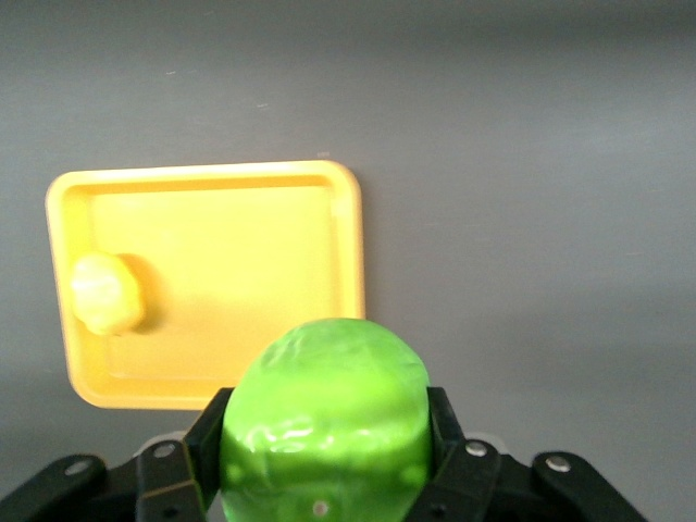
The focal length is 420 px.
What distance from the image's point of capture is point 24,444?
0.516 metres

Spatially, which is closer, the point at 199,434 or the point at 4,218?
the point at 199,434

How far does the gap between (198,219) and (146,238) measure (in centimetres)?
6.5

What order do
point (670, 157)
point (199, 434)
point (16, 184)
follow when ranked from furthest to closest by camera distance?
point (16, 184) > point (670, 157) > point (199, 434)

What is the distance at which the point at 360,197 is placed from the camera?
44.0 cm

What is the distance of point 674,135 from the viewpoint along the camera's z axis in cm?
40.7

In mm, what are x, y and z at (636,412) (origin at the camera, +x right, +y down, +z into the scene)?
(307, 161, 448)

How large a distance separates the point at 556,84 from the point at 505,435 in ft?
1.219

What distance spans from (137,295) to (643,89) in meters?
0.555

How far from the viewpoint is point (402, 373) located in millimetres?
152

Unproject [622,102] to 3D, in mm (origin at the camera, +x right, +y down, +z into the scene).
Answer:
(265, -156, 406)

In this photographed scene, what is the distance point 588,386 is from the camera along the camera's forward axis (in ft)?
1.469

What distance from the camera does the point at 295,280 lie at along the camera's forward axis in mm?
459

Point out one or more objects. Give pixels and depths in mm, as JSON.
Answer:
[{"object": "tray", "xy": [208, 218], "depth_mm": 458}]

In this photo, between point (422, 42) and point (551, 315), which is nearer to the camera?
point (422, 42)

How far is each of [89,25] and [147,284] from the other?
0.919ft

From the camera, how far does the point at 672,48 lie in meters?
0.396

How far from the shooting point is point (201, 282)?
46.9cm
